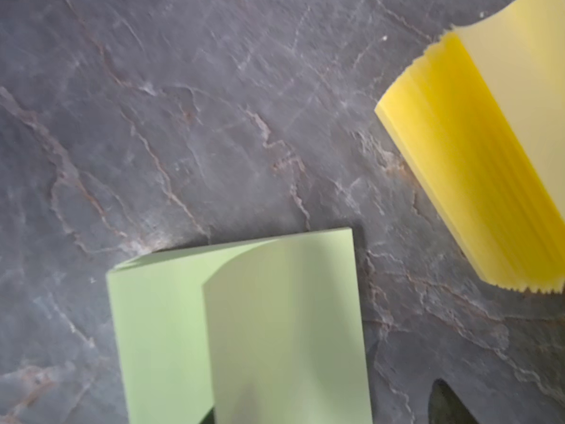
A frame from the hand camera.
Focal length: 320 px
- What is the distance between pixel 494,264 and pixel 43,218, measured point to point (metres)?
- 0.164 metres.
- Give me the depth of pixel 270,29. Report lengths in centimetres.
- 12.4 centimetres.
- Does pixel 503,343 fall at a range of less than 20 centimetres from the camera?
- Yes.
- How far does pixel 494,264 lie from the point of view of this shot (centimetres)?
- 9.9 centimetres.
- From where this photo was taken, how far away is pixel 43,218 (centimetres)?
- 13.5 centimetres.
